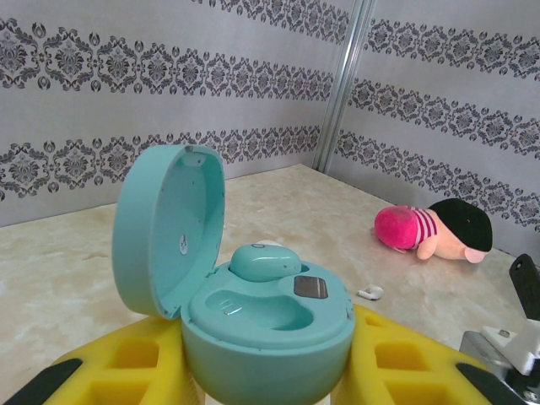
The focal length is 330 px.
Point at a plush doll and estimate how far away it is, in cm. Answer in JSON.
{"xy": [452, 229], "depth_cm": 52.3}
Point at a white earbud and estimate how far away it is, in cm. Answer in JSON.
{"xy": [372, 293], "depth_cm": 42.7}
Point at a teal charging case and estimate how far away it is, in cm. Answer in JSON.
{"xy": [267, 316], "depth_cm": 7.8}
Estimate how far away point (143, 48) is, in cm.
45.7
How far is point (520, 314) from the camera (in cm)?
45.2
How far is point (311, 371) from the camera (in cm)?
6.2
